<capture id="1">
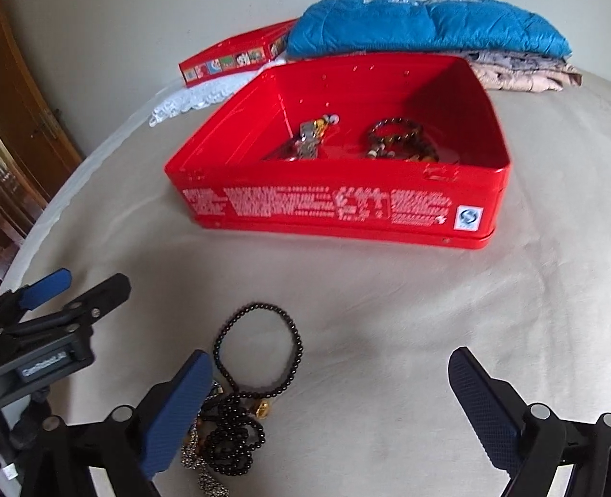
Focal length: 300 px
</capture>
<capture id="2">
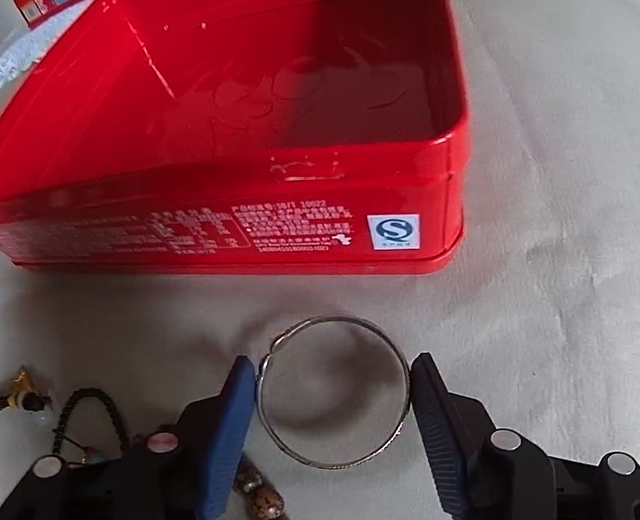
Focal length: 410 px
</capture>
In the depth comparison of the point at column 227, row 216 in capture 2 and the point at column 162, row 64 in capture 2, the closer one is the point at column 227, row 216 in capture 2.
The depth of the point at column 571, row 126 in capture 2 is 16.2cm.
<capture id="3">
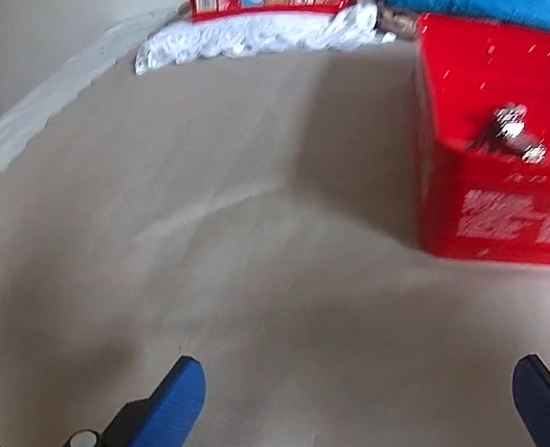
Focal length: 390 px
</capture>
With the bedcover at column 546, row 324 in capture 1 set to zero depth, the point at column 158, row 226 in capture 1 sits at 15.4cm.
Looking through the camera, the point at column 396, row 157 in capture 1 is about 24.8cm away.
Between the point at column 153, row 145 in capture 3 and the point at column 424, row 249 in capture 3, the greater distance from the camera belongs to the point at column 153, row 145 in capture 3.
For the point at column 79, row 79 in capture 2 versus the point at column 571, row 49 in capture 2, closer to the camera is the point at column 571, row 49 in capture 2.
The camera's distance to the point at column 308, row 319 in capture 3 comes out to 18.0cm.
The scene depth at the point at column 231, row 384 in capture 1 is 16.1cm.
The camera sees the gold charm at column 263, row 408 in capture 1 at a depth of 14.5cm.
